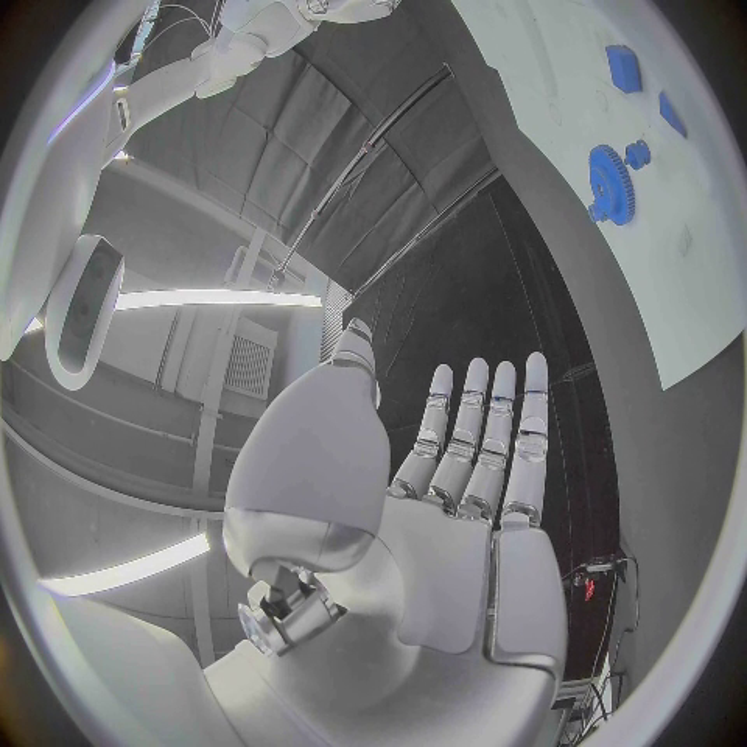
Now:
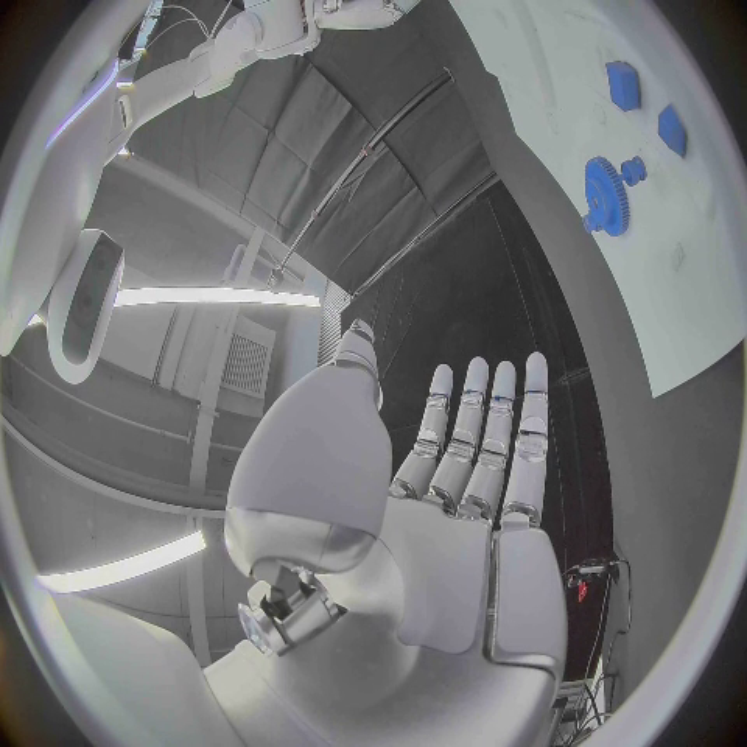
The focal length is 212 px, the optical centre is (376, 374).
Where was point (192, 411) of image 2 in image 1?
[195, 413]
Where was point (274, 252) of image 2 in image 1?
[275, 253]
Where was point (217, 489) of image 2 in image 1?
[220, 491]
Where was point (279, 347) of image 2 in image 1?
[281, 348]
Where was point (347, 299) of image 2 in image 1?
[349, 299]
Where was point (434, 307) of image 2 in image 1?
[437, 305]
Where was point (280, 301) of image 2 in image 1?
[282, 301]
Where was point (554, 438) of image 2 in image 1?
[559, 434]
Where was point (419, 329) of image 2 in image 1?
[421, 327]
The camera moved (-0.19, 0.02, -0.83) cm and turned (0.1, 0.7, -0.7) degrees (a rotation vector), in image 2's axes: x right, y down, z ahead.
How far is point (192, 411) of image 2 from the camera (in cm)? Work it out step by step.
Same point in image 1: (195, 413)
Lens distortion: too large to triangulate
Depth by eye ≈ 146.4 cm
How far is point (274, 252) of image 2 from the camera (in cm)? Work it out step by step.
Same point in image 1: (275, 253)
Lens distortion: too large to triangulate
Depth by eye ≈ 220.6 cm
